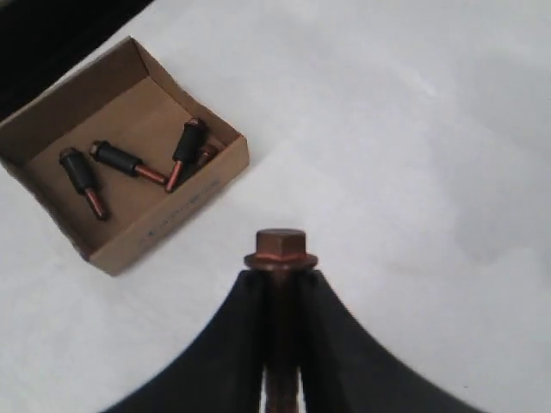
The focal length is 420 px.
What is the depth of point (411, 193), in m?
0.359
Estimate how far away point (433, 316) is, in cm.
32.6
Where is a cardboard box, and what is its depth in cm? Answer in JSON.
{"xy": [171, 202], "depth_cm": 31.0}
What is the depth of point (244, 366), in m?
0.072
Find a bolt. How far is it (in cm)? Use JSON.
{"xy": [280, 249], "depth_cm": 11.0}
